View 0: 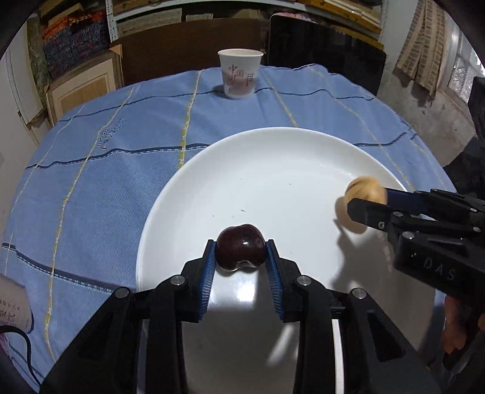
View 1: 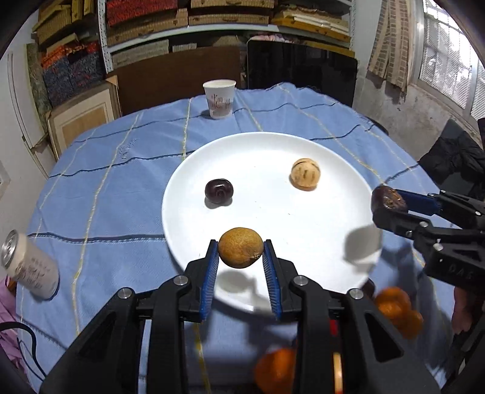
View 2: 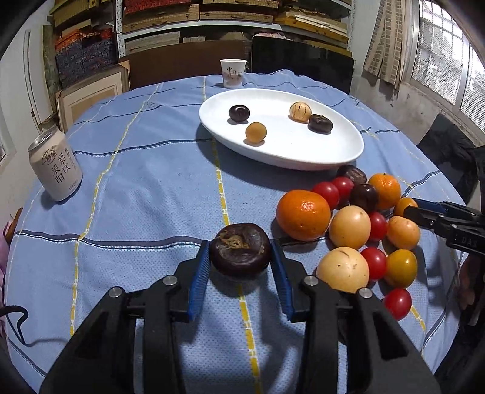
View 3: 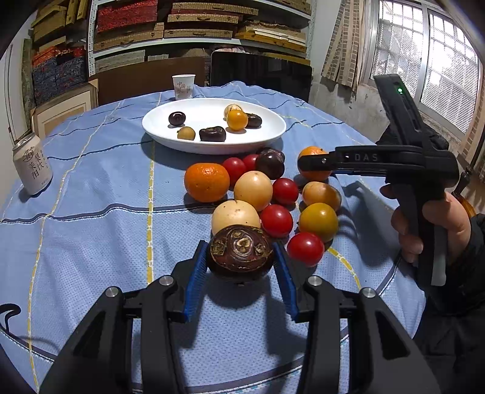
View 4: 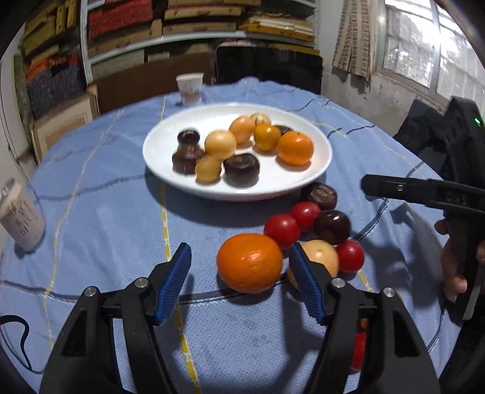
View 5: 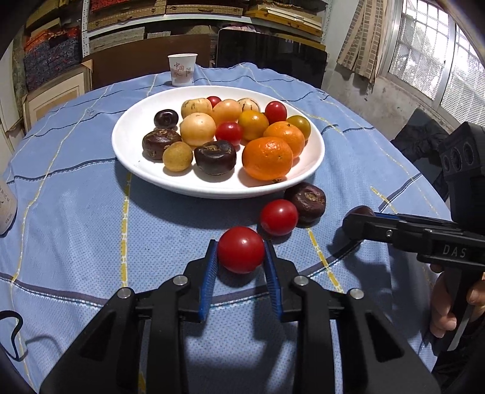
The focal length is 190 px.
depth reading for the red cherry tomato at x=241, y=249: 4.0 inches.
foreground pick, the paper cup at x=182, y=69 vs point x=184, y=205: Point x=184, y=205.
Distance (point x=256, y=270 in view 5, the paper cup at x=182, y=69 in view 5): 17.6 inches.
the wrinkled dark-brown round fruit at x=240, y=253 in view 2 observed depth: 4.3 inches.
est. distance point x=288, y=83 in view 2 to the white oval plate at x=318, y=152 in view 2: 15.9 inches.
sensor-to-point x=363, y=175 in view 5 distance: 8.7 inches.
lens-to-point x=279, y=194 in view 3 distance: 7.5 inches.
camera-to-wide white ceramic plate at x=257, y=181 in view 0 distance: 6.5 inches.
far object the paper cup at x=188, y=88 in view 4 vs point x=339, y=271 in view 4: The paper cup at x=188, y=88 in view 4.
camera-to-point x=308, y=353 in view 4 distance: 3.6 inches.
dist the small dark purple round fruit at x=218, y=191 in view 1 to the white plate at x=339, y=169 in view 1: 7.0 inches.
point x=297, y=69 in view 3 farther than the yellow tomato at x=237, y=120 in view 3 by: 41.3 inches.
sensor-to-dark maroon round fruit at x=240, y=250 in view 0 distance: 4.2 inches.
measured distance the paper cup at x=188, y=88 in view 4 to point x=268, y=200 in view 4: 15.2 inches.
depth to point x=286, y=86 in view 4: 23.5 inches.
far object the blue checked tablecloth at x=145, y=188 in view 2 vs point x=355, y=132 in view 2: Point x=355, y=132 in view 2.
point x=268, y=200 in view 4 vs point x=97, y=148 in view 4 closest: Point x=268, y=200 in view 4.
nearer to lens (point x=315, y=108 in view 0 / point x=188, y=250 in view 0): Point x=188, y=250 in view 0.
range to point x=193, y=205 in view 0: 5.4 inches.
